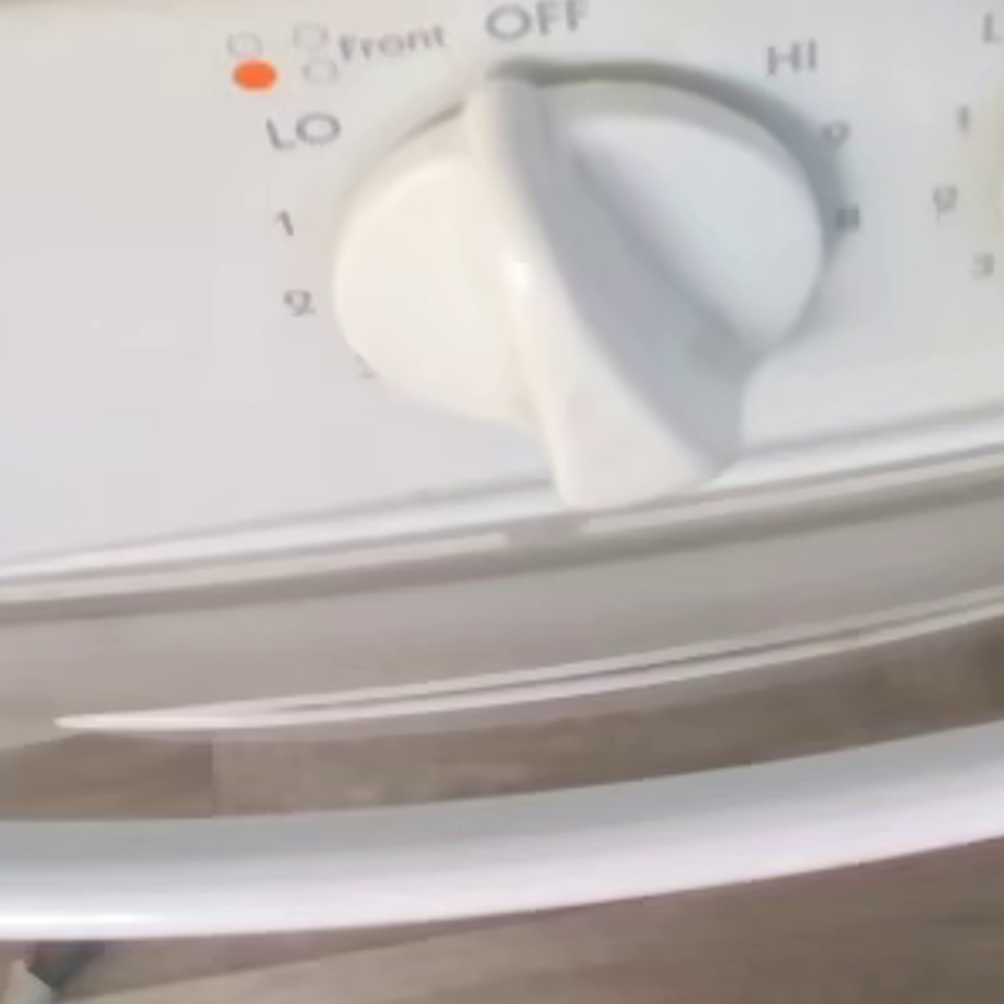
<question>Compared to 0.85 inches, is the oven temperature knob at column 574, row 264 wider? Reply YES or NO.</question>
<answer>YES.</answer>
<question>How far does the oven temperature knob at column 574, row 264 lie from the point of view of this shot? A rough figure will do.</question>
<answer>The oven temperature knob at column 574, row 264 sits about 19 centimeters away.</answer>
